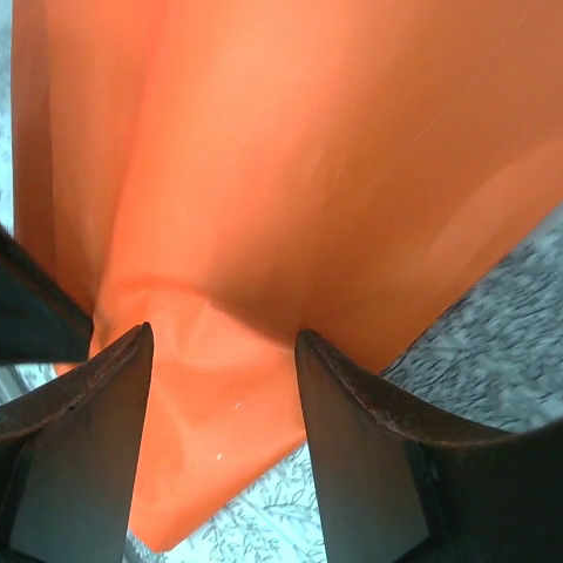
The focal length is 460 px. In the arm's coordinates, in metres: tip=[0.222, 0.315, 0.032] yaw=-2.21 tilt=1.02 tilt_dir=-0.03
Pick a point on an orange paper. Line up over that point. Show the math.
Orange paper: pixel (245, 173)
Spot straight below the gripper: (254, 331)
Offset right in the image ≈ -0.001 m
Offset up in the image ≈ 0.054 m
Image right, in the arm's axes = (cos(yaw), sin(yaw)) = (cos(-2.21), sin(-2.21)) = (-0.597, -0.803)
Image up, in the arm's axes = (-sin(yaw), cos(yaw)) = (0.803, -0.597)
Move = offset right · image right + offset up · image up = -0.001 · (-0.597, -0.803) + 0.054 · (0.803, -0.597) = (0.044, -0.031) m
Goal = tip + move = (0.222, 0.315) + (0.044, -0.031) = (0.266, 0.284) m
Distance to move = √(0.044² + (-0.031)²) = 0.054 m
Lined up before moving (within 0.02 m)? 0.054 ≥ 0.02, so no
